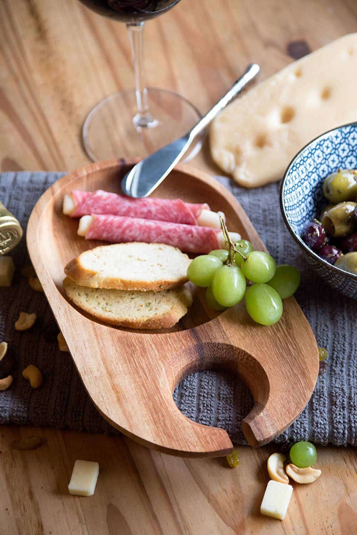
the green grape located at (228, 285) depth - 48 cm
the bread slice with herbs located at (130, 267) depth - 52 cm
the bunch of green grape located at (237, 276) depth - 49 cm
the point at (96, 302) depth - 51 cm
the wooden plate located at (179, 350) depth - 48 cm
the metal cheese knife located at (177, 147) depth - 59 cm
